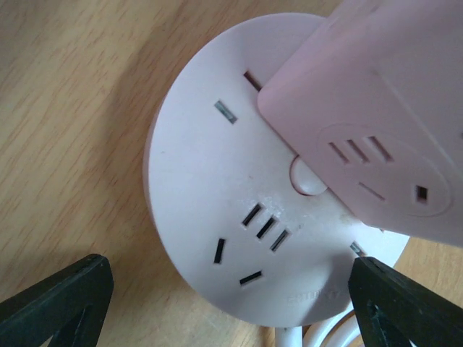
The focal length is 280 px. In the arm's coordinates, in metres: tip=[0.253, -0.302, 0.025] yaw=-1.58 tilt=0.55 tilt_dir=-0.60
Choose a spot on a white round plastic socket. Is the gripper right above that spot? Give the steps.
White round plastic socket: at (262, 249)
Spot straight below the gripper: (231, 271)
Error right in the image ~ 0.006 m
Error up in the image ~ 0.010 m
Image right, in the arm's axes = (cos(yaw), sin(yaw)) = (cos(-1.58), sin(-1.58)) = (-0.009, -1.000)
Image up, in the arm's axes = (-sin(yaw), cos(yaw)) = (1.000, -0.009)
Move = error right * image right + error up * image up = 0.006 * (-0.009, -1.000) + 0.010 * (1.000, -0.009) = (0.010, -0.006) m
Goal = tip + move = (0.253, -0.302) + (0.010, -0.006) = (0.263, -0.308) m
Length of the move = sqrt(0.010**2 + (-0.006)**2) = 0.012 m
Lined up (within 0.02 m)? 0.012 < 0.02, so yes
